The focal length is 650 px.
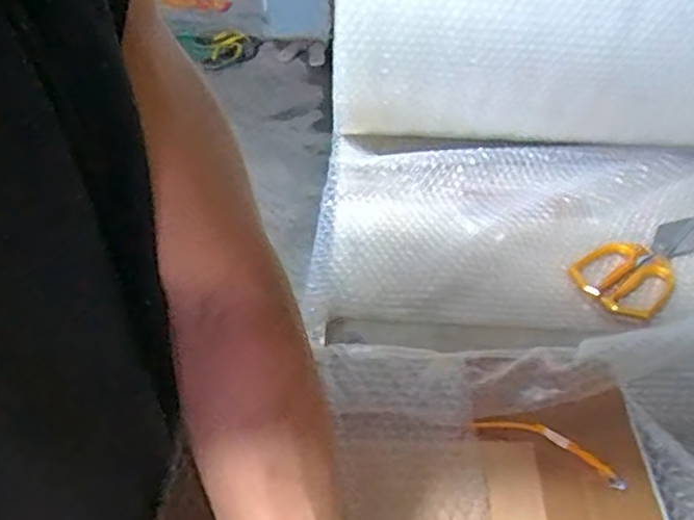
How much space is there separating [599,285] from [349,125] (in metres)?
0.355

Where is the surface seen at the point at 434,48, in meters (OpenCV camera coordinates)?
(0.092, -0.224, 0.682)

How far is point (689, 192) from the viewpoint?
2.653 feet

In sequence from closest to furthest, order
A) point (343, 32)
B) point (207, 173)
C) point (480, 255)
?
1. point (207, 173)
2. point (343, 32)
3. point (480, 255)

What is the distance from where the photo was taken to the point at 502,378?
1.809 feet

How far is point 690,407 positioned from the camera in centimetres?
56.6

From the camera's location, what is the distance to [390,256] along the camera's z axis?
74.3 centimetres

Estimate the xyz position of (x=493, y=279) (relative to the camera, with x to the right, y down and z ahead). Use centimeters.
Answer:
(16.4, 2.1, 71.7)

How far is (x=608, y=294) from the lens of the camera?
2.237ft

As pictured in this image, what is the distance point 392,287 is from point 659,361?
0.903 ft

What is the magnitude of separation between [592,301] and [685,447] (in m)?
0.198

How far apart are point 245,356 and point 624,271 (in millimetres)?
538

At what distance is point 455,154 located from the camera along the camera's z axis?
835 mm

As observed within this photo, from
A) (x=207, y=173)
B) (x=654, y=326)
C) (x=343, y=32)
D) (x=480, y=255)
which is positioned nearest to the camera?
(x=207, y=173)

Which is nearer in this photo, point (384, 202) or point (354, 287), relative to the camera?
point (354, 287)

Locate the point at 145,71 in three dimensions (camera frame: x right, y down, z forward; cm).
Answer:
(-7.6, -7.2, 25.3)

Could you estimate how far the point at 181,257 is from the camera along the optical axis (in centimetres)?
29.3

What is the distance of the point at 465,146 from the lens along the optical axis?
2.770 feet

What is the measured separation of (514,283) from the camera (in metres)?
0.714

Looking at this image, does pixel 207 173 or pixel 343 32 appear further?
pixel 343 32

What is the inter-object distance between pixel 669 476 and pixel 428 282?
30.9 centimetres

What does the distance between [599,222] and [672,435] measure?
323 millimetres

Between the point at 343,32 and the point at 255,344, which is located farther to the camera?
the point at 343,32
